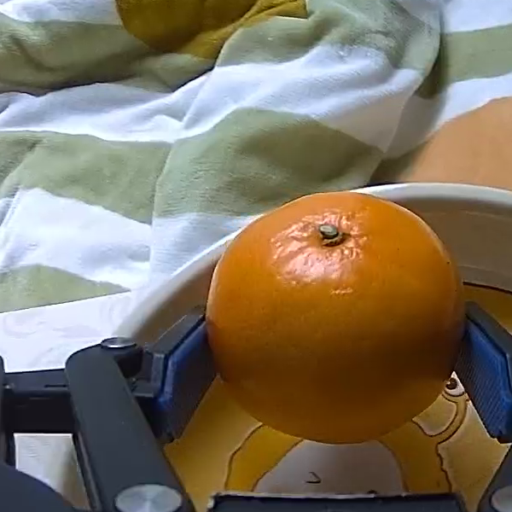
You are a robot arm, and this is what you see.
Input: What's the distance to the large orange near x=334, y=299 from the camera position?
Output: approx. 0.114 meters
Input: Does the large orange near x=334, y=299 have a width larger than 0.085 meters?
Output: no
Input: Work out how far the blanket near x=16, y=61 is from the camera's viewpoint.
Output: approx. 0.488 meters
